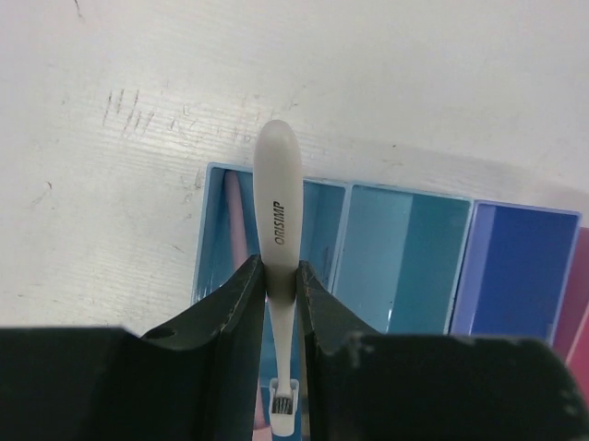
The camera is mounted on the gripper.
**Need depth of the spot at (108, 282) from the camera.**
about 251 millimetres

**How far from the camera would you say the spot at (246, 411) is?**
about 93 millimetres

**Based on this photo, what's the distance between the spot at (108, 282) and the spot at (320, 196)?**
about 159 millimetres

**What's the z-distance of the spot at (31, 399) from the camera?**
about 30 millimetres

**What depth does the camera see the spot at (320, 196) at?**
about 247 millimetres

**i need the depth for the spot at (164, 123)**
about 242 millimetres

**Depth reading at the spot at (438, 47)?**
about 263 millimetres

